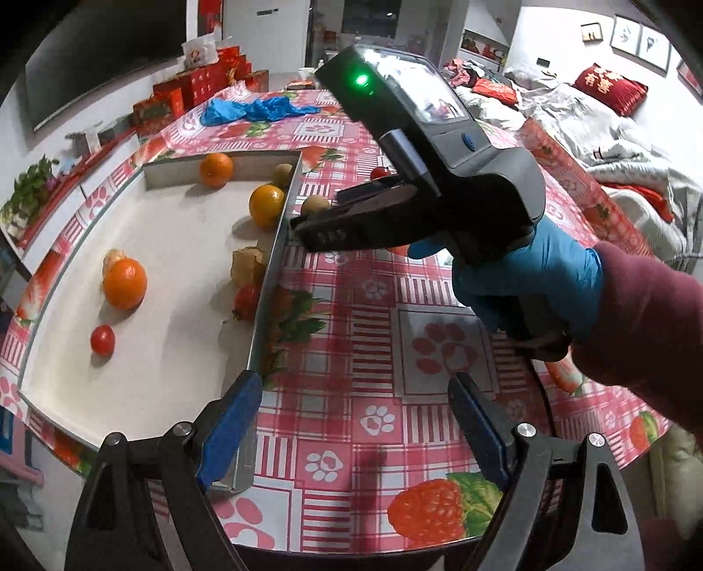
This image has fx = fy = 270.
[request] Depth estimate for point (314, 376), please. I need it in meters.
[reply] 0.16 m
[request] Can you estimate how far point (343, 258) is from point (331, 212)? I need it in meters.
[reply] 0.07 m
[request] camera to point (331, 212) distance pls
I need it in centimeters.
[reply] 15 cm
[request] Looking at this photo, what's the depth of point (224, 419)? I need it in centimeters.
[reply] 8 cm
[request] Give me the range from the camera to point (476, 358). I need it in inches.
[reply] 7 in
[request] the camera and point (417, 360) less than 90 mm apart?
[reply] no
